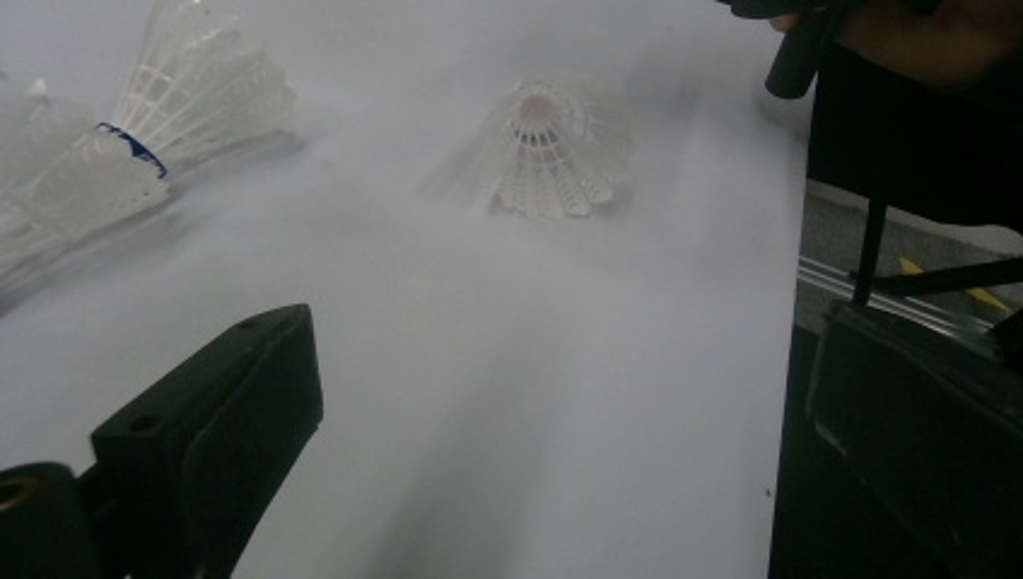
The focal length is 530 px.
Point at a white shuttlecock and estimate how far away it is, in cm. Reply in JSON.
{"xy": [556, 153], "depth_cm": 25.4}
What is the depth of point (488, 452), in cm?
16.1
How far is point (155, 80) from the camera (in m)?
0.19
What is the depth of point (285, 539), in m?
0.14
